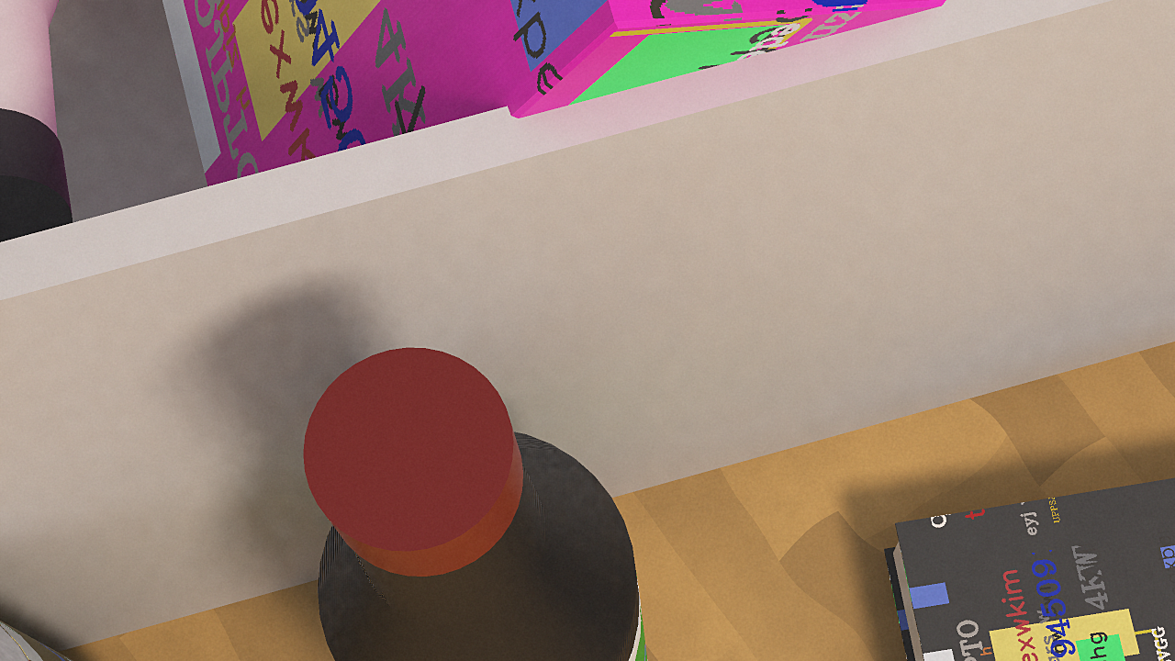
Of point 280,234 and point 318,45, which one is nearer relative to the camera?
point 280,234

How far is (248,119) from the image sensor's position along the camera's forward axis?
1.297ft

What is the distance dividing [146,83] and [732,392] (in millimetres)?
209

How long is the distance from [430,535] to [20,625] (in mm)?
235

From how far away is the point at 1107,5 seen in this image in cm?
30.4

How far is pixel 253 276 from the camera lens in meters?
0.313

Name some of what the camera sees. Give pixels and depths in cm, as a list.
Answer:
- bottle (460, 526): 26.9 cm

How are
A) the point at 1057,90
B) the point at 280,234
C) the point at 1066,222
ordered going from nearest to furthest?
the point at 280,234, the point at 1057,90, the point at 1066,222

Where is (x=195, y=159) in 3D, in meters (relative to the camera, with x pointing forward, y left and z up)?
(0.542, 0.111, 0.048)

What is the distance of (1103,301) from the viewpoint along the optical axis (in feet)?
1.507

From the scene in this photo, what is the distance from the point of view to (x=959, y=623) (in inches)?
18.17

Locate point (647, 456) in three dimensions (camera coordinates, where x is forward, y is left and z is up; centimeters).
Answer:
(47.8, -1.5, -3.1)

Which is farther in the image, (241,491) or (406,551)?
(241,491)

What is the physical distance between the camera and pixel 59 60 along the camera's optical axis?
1.818 feet

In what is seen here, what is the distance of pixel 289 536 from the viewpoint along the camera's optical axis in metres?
0.459

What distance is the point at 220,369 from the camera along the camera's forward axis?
34.7cm

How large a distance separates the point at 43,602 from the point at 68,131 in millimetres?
153

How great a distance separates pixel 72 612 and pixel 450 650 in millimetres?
179
